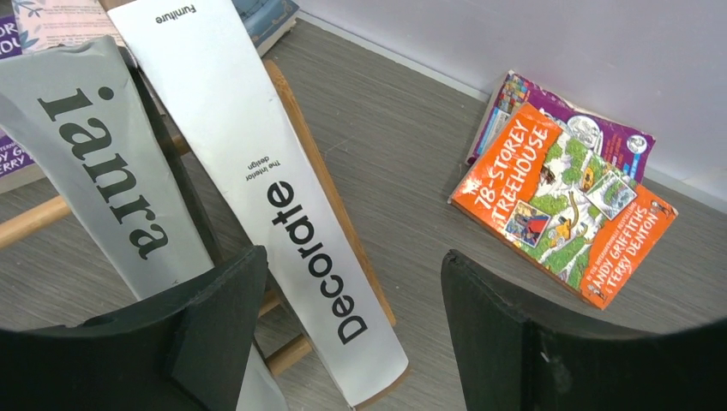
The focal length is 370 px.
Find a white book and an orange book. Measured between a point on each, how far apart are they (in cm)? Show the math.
White book: pixel (205, 72), depth ~ 14.3 cm
Orange book: pixel (581, 220), depth ~ 38.9 cm
Difference in the image plane ~ 30.2 cm
Depth difference = 38.9 - 14.3 = 24.6 cm
Straight-line distance = sqrt(difference in the image plane**2 + depth difference**2) = sqrt(30.2**2 + 24.6**2) = 39.0 cm
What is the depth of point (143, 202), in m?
0.146
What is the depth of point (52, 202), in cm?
25.7
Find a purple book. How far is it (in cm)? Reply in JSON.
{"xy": [616, 141], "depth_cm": 44.5}
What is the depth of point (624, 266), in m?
0.382
